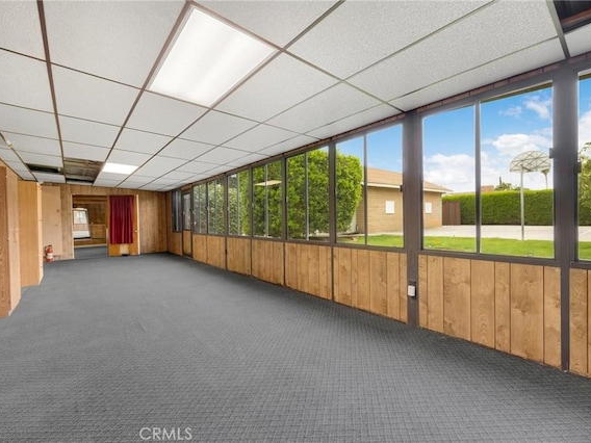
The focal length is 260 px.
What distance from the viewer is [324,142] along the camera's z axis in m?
4.06

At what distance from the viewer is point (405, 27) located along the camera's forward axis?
1.63 meters

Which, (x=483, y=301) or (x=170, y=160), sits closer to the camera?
(x=483, y=301)

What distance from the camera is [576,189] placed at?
6.51 feet

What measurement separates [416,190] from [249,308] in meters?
2.68

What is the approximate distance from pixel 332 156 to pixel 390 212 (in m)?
11.4

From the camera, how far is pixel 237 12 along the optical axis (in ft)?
4.94

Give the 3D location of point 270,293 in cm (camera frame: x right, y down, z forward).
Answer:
(-43, 123, 448)

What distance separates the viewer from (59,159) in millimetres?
5171

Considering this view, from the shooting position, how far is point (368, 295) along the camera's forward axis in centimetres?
348

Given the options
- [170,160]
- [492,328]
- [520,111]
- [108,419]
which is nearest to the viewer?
[108,419]

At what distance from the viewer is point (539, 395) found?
5.88 ft

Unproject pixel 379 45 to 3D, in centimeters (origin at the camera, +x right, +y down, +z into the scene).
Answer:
(58, -121, 180)

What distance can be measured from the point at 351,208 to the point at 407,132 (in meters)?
7.18

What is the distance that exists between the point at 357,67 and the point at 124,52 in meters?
1.71

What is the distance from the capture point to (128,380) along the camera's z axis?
6.64ft

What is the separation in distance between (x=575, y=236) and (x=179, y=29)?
3.19m

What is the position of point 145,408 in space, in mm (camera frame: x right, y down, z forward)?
(-971, 1208, 1705)

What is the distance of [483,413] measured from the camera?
5.38 ft

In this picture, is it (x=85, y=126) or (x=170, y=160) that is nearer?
(x=85, y=126)

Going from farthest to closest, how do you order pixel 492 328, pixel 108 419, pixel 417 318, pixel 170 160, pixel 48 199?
1. pixel 48 199
2. pixel 170 160
3. pixel 417 318
4. pixel 492 328
5. pixel 108 419

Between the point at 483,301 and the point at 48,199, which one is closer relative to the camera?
the point at 483,301

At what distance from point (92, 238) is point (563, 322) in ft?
57.4
